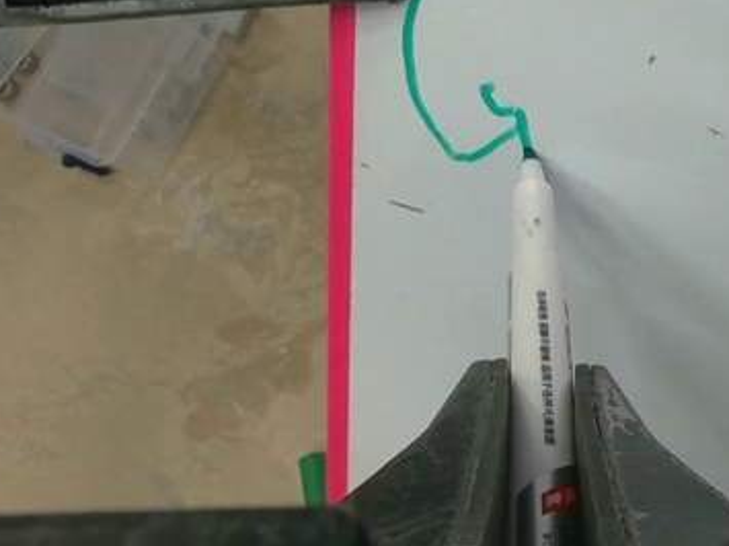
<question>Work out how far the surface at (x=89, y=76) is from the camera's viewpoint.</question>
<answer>410 mm</answer>
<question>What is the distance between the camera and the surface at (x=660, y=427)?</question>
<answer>170 mm</answer>
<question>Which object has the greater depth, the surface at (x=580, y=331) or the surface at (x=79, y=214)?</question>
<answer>the surface at (x=79, y=214)</answer>
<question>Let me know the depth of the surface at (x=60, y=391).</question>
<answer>404 mm</answer>
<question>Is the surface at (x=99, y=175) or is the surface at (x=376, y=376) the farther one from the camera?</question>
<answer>the surface at (x=99, y=175)</answer>
